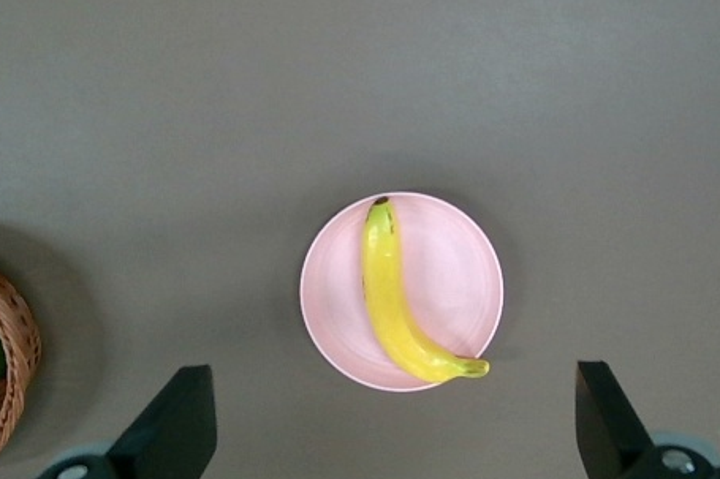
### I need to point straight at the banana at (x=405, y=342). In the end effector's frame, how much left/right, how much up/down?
Aligning the claw with the banana at (x=405, y=342) in the gripper's frame takes 14 millimetres left and 168 millimetres down.

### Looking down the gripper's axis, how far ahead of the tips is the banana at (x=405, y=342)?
In the gripper's forward direction, the gap from the tips to the banana measures 399 millimetres.

